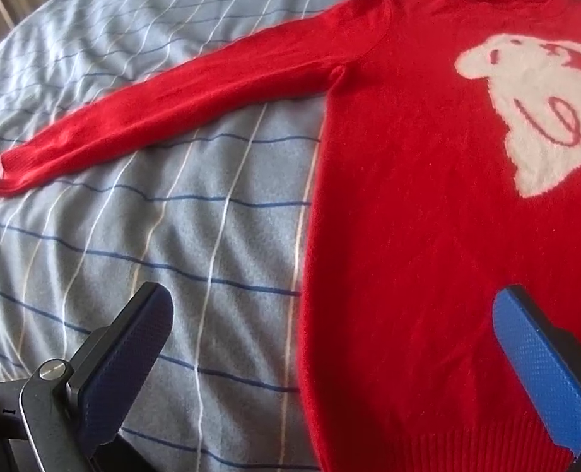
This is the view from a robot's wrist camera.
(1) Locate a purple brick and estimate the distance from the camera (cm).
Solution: No purple brick in view.
(2) The point at (47, 273) is how far from the camera?
Solution: Roughly 22.9 cm.
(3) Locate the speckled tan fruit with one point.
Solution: Not found.
